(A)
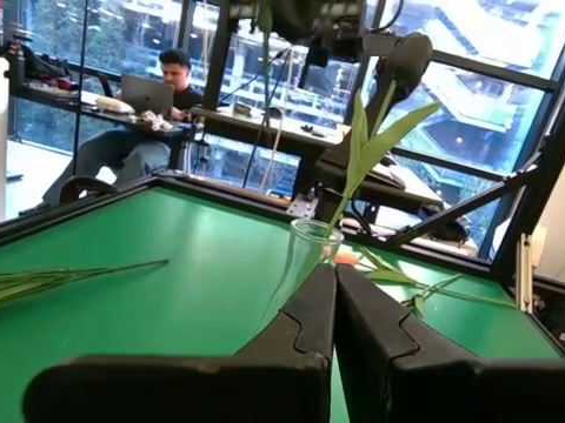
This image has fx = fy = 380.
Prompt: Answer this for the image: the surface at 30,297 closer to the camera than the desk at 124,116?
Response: yes

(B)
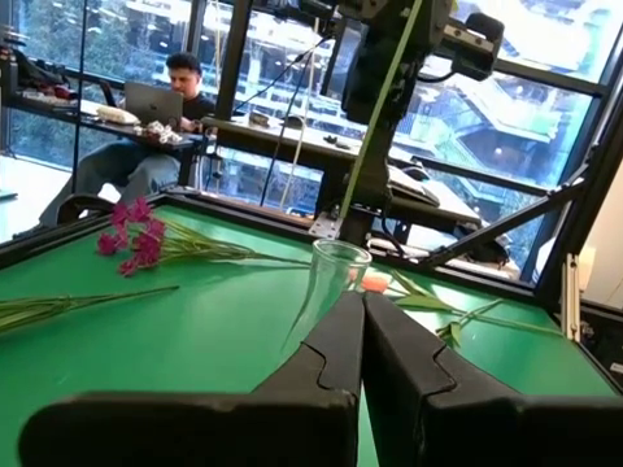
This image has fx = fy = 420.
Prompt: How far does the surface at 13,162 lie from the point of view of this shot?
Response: I'd say 374.3 centimetres.

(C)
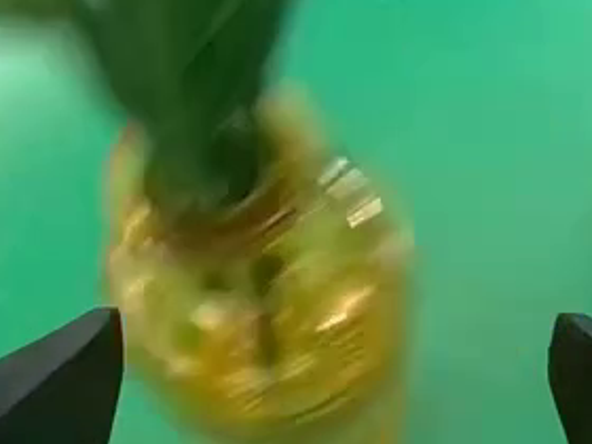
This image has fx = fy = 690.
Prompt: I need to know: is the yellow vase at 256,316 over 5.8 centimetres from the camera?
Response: yes

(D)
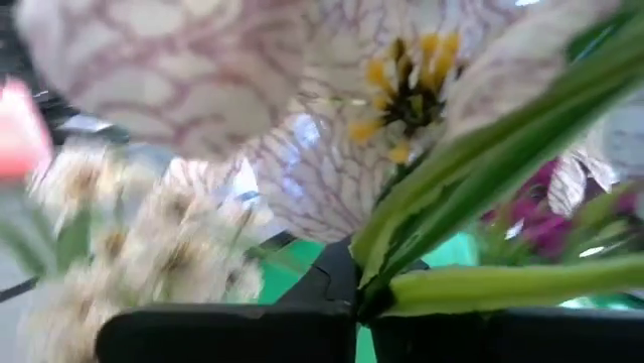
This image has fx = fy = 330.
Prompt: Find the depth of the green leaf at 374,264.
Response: 7.7 centimetres.

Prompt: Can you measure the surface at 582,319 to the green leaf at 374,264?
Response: That's roughly 4.6 centimetres.

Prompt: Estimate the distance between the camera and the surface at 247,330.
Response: I'd estimate 3.5 centimetres.

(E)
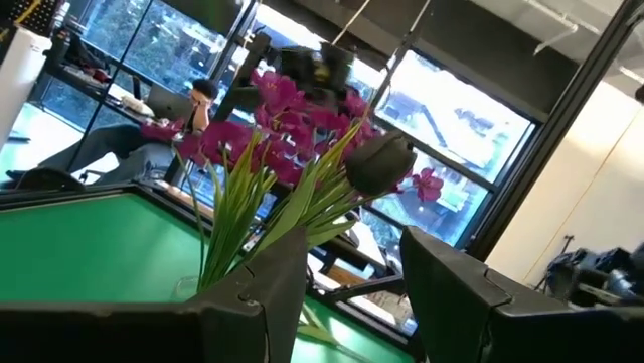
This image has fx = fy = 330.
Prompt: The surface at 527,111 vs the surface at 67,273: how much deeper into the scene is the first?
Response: Depth difference is 305.1 centimetres.

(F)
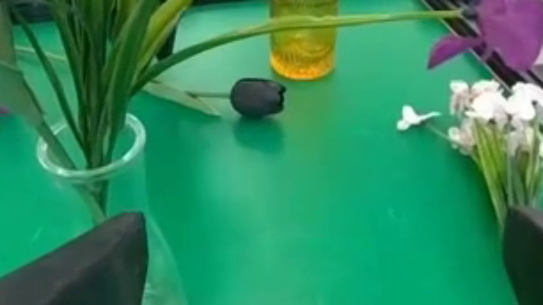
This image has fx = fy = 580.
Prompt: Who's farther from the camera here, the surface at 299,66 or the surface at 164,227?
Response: That would be the surface at 299,66.

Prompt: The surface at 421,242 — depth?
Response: 40.2 centimetres, roughly.

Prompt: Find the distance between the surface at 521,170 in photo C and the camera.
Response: About 25.7 centimetres from the camera.

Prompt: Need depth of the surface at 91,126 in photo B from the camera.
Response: 211.9 centimetres, roughly.

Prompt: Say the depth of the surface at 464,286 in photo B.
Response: It's about 77.5 centimetres away.

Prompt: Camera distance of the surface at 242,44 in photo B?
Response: It's about 117.2 centimetres away.

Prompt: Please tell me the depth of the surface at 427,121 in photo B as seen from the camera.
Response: Maybe 354.5 centimetres.

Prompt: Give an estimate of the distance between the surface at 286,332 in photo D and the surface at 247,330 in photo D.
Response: Somewhere around 0.4 centimetres.

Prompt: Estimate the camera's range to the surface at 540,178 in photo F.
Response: It's about 41.4 centimetres away.

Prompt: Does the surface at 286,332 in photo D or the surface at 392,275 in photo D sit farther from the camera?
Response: The surface at 392,275 in photo D is further away.

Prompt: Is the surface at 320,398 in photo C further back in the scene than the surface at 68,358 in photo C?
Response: yes

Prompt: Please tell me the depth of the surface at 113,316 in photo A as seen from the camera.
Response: The surface at 113,316 in photo A sits about 38.5 centimetres away.

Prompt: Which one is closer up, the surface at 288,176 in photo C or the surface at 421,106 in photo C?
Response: Should be the surface at 288,176 in photo C.

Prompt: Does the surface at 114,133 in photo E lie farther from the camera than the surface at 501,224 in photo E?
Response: yes

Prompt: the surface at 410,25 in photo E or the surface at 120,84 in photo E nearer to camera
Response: the surface at 120,84 in photo E

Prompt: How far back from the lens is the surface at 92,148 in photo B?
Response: About 265.5 centimetres.

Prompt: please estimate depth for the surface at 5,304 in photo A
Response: Estimated at 36.4 centimetres.

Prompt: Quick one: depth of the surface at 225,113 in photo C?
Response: I'd say 10.9 centimetres.

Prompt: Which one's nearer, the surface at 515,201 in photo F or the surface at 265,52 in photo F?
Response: The surface at 515,201 in photo F is closest.

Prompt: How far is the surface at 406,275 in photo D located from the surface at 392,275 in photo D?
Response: approx 0.3 centimetres

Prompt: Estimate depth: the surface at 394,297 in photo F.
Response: Around 36.7 centimetres.

